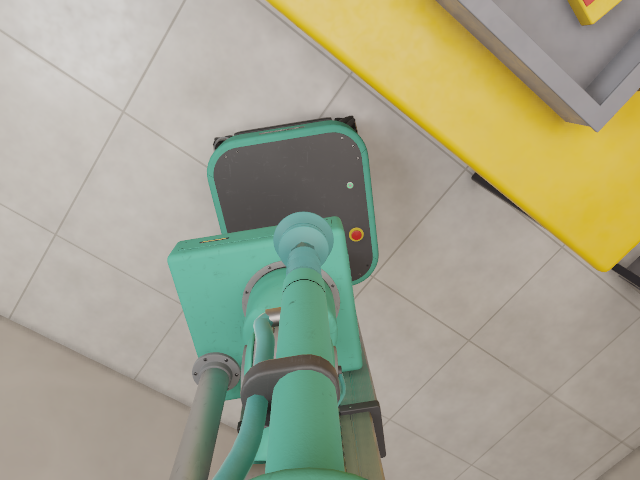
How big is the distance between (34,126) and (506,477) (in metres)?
2.66

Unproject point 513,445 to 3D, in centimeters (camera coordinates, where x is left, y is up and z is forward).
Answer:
(-97.5, -103.5, 213.4)

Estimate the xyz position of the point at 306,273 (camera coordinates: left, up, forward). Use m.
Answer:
(0.005, -0.014, 0.172)

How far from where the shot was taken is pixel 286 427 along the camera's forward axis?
98mm

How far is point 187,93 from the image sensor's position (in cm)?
142.8

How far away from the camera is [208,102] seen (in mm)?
1442

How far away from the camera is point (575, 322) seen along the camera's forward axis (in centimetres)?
186.6

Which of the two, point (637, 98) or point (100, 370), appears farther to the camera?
point (100, 370)

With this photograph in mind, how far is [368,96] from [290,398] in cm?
146.7

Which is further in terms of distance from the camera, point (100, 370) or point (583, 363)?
point (583, 363)

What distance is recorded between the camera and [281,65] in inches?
55.49

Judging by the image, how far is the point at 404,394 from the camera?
6.471 feet

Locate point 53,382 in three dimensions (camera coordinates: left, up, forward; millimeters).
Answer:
(1019, -545, 1621)

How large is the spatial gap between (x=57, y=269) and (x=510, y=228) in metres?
1.78

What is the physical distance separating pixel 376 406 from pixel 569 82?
0.62 metres

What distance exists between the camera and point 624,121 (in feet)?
2.67

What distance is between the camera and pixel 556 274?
69.62 inches

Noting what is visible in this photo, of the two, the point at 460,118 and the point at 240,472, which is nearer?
the point at 240,472

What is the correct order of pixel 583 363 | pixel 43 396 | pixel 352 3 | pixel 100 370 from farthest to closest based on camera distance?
1. pixel 583 363
2. pixel 100 370
3. pixel 43 396
4. pixel 352 3

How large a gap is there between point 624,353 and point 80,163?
242.3 cm

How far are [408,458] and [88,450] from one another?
145.7 cm

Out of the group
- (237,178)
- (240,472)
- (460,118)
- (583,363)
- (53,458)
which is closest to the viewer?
(240,472)

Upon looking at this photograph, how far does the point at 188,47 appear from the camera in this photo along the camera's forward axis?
1.38 m
